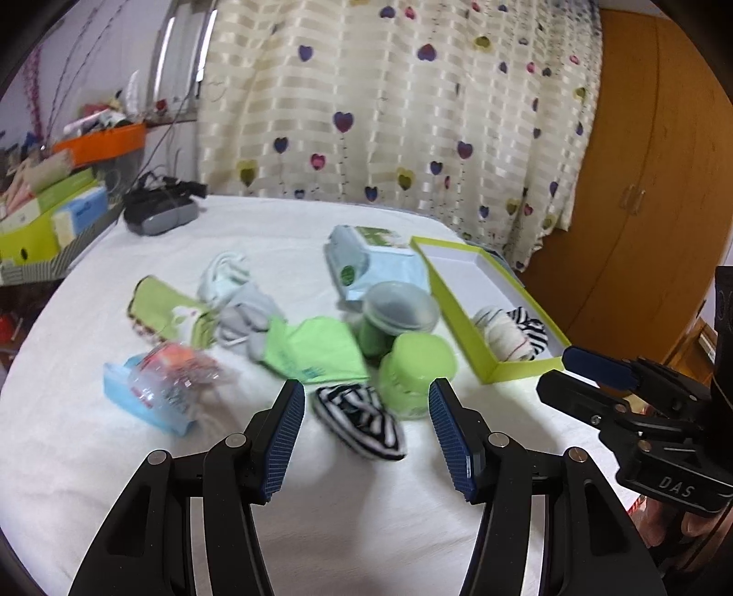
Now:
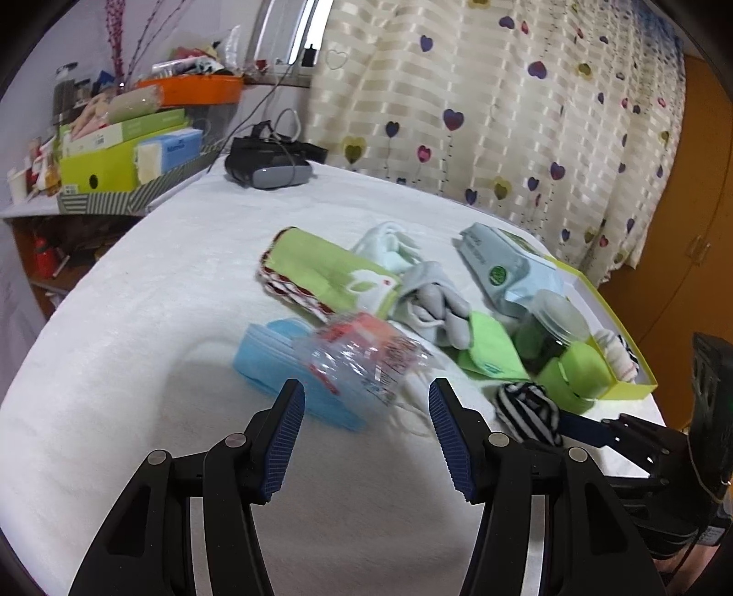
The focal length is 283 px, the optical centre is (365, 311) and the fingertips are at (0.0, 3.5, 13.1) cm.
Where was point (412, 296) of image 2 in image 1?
[220, 320]
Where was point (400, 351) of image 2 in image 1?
[188, 370]
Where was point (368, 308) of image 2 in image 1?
[184, 337]
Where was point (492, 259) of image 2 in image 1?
[343, 260]
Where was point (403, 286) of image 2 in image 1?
[216, 312]
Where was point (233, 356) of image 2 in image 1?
[103, 389]
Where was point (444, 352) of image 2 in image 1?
[258, 364]
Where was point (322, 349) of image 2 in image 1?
[140, 376]
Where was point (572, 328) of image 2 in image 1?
[410, 318]
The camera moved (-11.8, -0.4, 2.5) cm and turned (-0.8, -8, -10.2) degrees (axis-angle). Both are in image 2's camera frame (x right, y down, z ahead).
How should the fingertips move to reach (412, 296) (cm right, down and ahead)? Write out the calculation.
Same point in image 1: (220, 320)
Lens distortion: too large to triangulate
Depth ~ 19.3 cm
Right of the camera = (x - centre x) * depth / focal length = (412 - 365) * 19.3 / 283 = 3.2 cm
Down from the camera = (y - centre y) * depth / focal length = (296 - 311) * 19.3 / 283 = -1.0 cm
From the fingertips = (right, down, depth) - fingertips = (3.2, -1.0, 19.3) - (0.0, 3.5, 13.1) = (3.2, -4.5, 6.2) cm
Between the fingers? no
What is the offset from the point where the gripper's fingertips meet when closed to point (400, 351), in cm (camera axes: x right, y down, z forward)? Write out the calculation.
Same point in image 1: (188, 370)
Lens distortion: too large to triangulate
Depth ~ 15.2 cm
Right of the camera = (x - centre x) * depth / focal length = (400 - 365) * 15.2 / 283 = 1.9 cm
Down from the camera = (y - centre y) * depth / focal length = (351 - 311) * 15.2 / 283 = 2.1 cm
From the fingertips = (right, down, depth) - fingertips = (1.9, 2.1, 15.2) - (0.0, 3.5, 13.1) = (1.9, -1.4, 2.1) cm
Between the fingers? no
